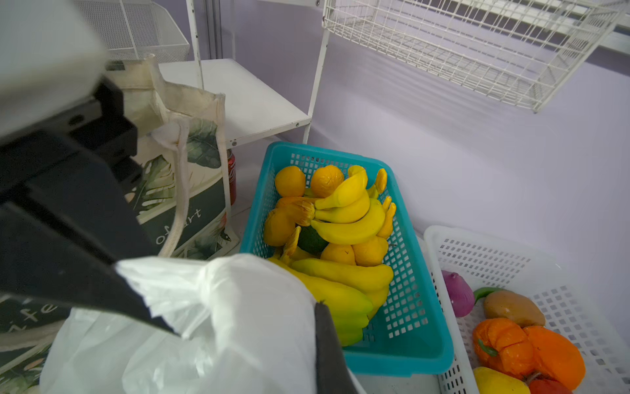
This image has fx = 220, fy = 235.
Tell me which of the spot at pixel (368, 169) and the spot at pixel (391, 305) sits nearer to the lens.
The spot at pixel (391, 305)
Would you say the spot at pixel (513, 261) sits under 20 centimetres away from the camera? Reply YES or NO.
NO
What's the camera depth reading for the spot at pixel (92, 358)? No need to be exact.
12 centimetres
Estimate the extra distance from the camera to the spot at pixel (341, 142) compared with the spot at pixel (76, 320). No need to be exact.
45 centimetres
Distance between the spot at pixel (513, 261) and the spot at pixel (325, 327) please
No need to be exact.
49 centimetres
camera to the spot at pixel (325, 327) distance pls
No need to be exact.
8 centimetres
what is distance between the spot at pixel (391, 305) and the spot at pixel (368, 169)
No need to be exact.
25 centimetres
